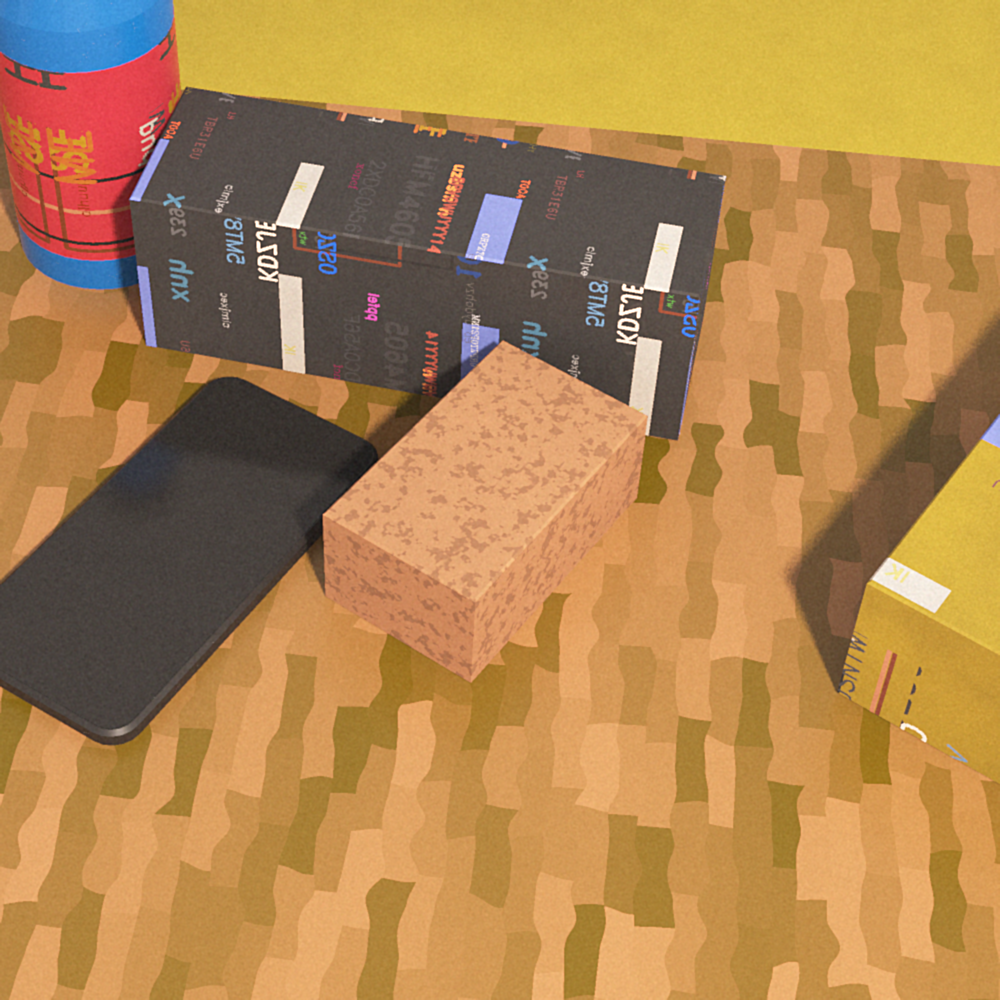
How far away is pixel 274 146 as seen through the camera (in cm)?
75.9

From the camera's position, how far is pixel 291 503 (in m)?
0.733

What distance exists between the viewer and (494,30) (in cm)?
231.5

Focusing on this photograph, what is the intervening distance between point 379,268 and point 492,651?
143 millimetres

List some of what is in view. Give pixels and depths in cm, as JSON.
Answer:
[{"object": "phone", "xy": [171, 557], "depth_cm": 71.5}]

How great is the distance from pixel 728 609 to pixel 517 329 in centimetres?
12.4

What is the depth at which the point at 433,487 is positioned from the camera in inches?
27.28

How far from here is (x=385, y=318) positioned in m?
0.756

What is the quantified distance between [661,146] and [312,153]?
0.187 metres

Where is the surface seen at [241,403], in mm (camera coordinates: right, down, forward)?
(-94, -35, 764)

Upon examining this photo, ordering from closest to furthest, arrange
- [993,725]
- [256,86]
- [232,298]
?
[993,725], [232,298], [256,86]

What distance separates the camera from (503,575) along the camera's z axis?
673mm

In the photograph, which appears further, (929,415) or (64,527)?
(929,415)

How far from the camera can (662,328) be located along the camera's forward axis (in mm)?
731

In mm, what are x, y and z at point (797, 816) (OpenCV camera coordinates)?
(94, 100, 666)

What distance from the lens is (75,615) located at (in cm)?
69.7

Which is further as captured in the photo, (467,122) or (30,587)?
(467,122)

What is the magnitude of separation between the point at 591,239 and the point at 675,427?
0.259 feet
